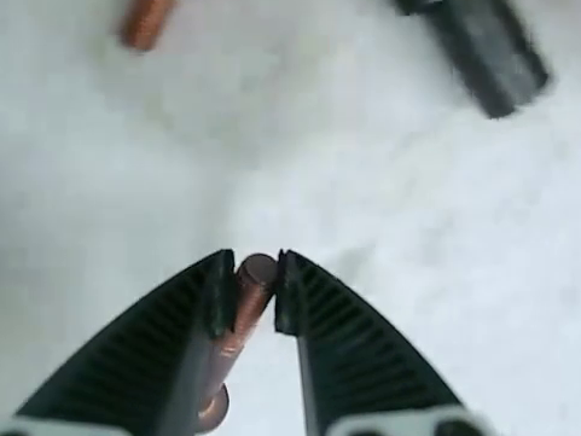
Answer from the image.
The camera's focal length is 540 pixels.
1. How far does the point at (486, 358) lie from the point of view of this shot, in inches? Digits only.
7.0
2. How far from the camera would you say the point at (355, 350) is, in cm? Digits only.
9.8
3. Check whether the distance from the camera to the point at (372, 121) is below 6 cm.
No
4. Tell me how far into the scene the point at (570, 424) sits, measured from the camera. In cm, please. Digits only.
19.1
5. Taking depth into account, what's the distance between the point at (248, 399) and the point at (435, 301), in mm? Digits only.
65
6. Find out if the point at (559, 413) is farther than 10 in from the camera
No
